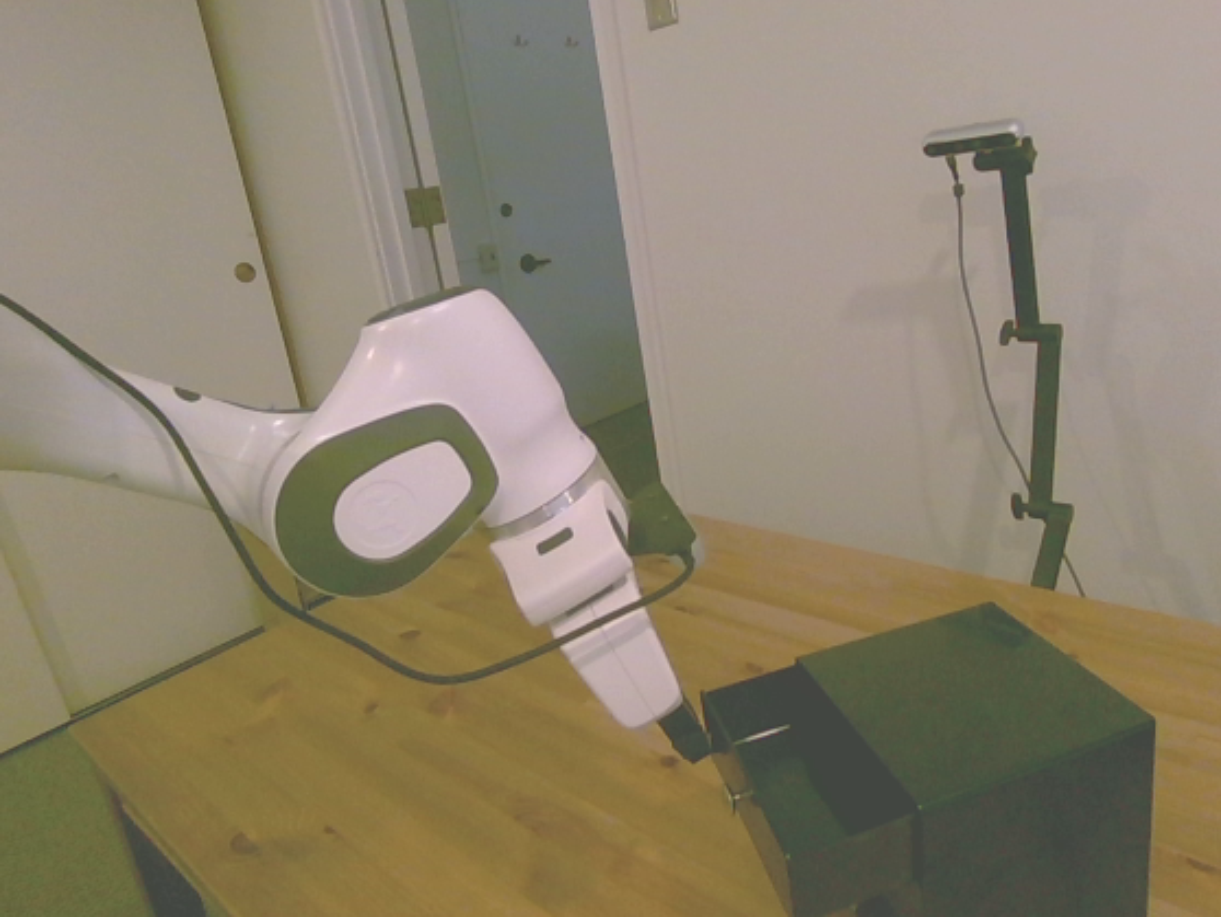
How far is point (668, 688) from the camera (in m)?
0.46
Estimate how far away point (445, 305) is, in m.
0.46
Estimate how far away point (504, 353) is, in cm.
47.0
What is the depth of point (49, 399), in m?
0.42
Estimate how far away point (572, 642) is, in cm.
45.1
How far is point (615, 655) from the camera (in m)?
0.45
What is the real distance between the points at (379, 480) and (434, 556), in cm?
5.1
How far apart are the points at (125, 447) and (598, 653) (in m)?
0.28
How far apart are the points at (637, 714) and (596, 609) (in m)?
0.06
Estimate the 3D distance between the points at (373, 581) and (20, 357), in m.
0.19
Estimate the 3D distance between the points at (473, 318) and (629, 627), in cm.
18.5
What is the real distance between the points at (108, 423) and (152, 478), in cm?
3.7
